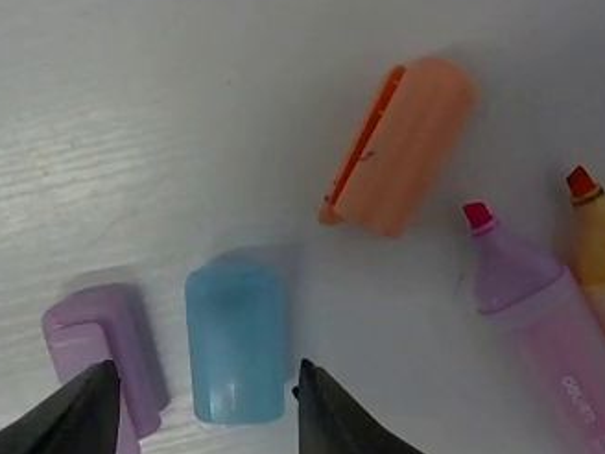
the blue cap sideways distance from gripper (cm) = 0.6 to the right
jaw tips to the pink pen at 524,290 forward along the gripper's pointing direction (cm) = 3.0
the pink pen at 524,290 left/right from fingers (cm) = 7.5 to the right
